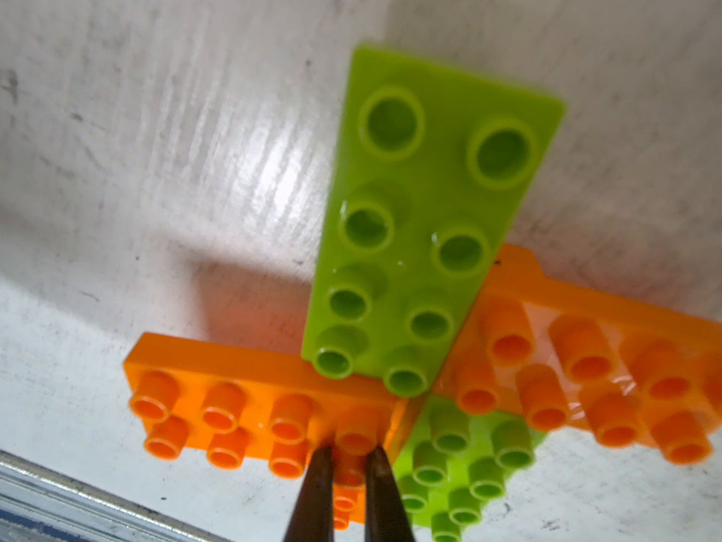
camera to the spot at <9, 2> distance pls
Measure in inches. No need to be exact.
About 3 inches.
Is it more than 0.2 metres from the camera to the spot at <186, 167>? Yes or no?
No.
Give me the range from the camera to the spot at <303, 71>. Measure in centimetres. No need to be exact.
About 7 centimetres.
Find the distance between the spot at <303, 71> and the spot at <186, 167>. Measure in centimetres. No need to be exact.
About 3 centimetres.
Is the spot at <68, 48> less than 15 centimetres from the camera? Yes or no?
Yes.
